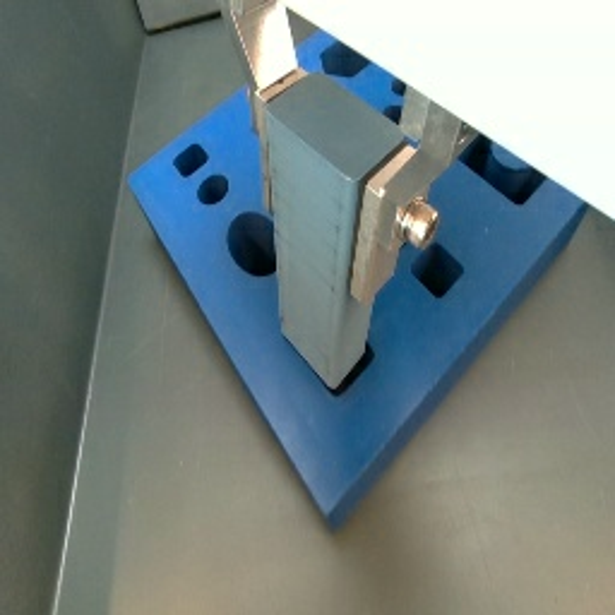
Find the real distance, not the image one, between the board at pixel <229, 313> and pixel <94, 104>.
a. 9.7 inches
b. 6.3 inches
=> a
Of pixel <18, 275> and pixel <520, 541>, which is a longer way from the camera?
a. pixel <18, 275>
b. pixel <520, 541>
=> a
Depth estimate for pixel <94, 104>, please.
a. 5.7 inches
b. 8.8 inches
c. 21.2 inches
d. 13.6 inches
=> d
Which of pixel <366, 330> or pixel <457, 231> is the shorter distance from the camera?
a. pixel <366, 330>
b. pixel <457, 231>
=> a
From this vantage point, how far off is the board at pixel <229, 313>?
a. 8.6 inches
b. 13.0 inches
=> a
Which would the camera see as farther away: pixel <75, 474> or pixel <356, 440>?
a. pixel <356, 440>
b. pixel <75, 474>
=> b
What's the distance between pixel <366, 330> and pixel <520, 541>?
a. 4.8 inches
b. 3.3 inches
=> a
